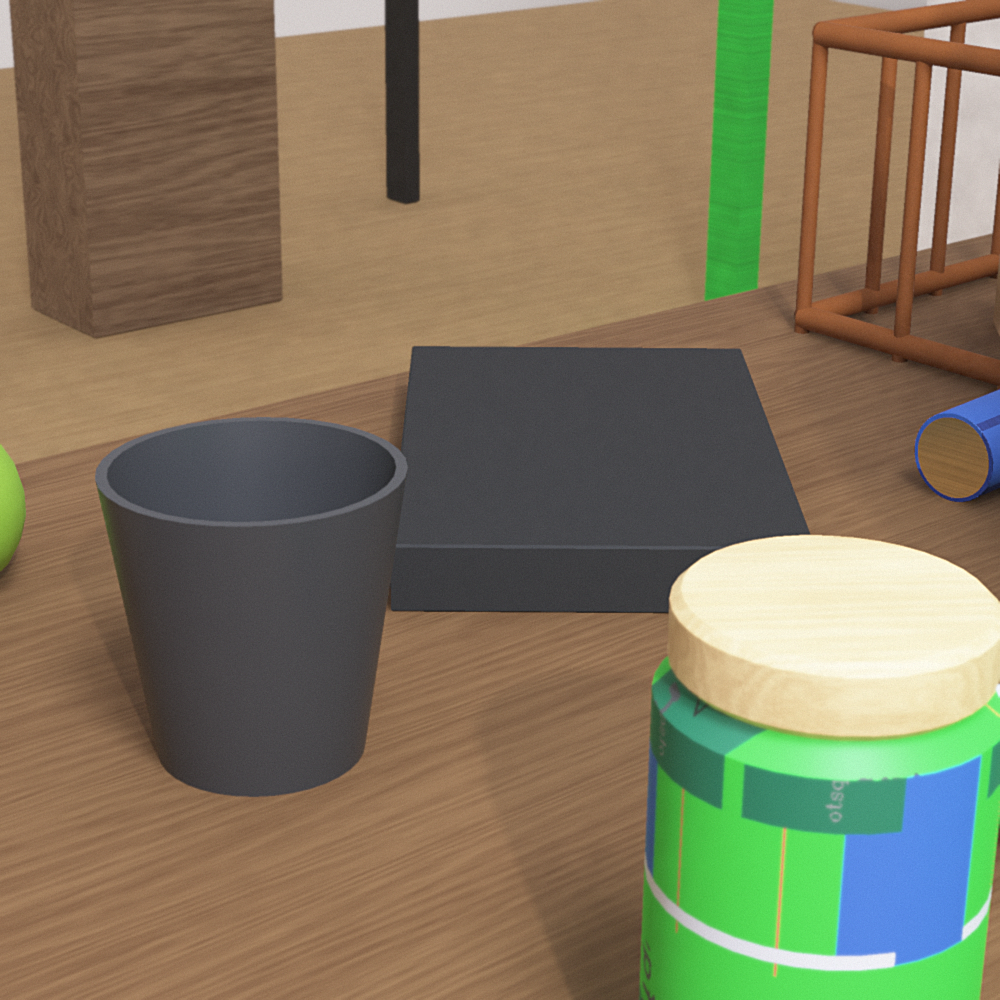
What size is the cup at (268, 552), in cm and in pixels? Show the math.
Actual size ≈ 10.5 cm
Edges: (238, 418), (322, 784)
Size in pixels = √((322 − 238)² + (784 − 418)²) = 376 px
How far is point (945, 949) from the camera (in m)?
0.380
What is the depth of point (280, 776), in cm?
55.4
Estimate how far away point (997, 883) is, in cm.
52.0
